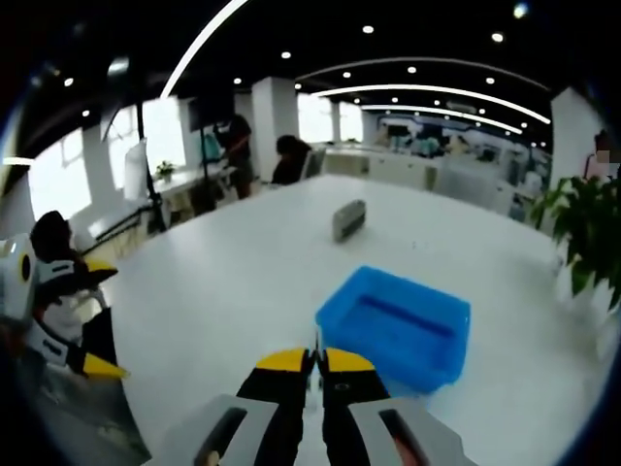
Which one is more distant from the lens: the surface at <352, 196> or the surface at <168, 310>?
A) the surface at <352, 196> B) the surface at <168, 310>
A)
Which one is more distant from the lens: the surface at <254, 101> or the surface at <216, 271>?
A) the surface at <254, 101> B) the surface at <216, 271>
A)
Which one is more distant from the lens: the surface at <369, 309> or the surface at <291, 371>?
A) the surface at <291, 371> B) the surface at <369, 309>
B)
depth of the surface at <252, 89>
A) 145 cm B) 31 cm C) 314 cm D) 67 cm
C)
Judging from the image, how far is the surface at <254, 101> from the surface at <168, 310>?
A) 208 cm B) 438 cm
B)
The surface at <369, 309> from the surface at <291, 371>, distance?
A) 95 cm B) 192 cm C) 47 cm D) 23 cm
D)
